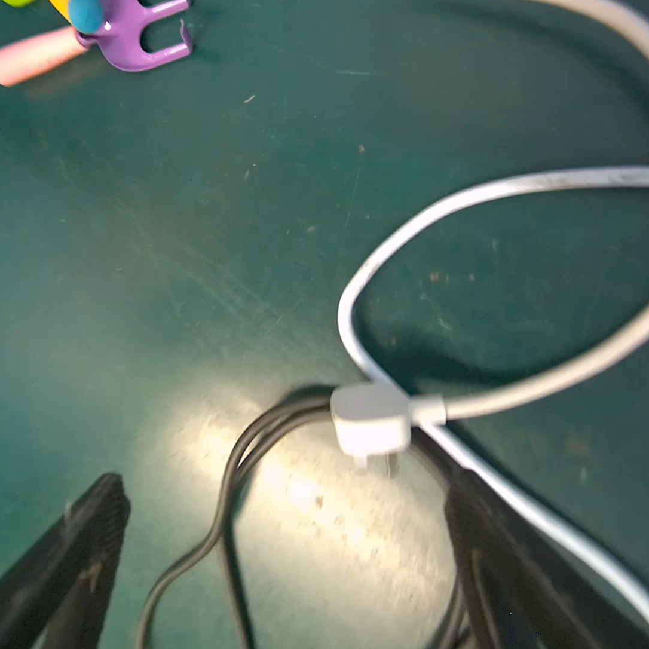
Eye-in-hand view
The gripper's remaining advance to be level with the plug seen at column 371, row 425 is 7 centimeters.
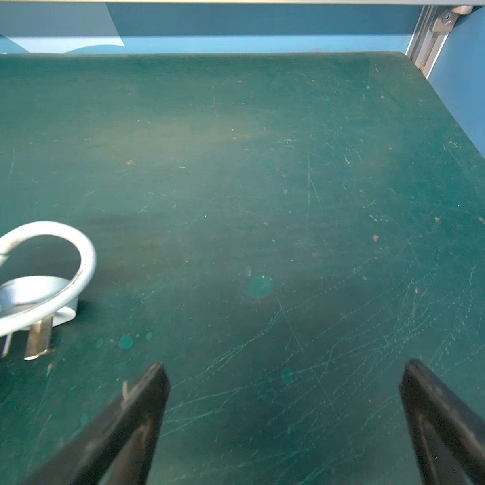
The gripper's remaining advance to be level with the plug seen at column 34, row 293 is 5 centimeters.
